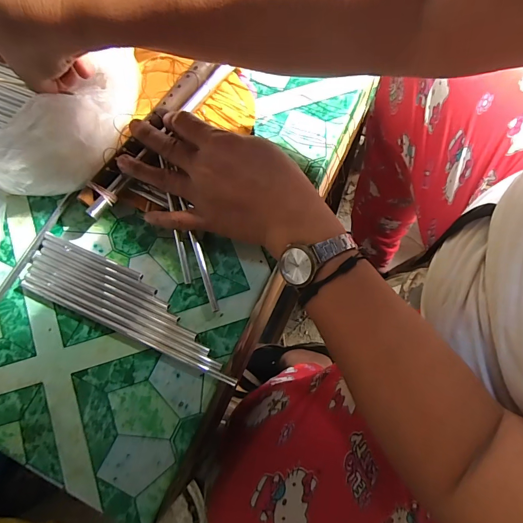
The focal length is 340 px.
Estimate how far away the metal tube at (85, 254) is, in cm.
30.1
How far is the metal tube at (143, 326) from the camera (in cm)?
28.4
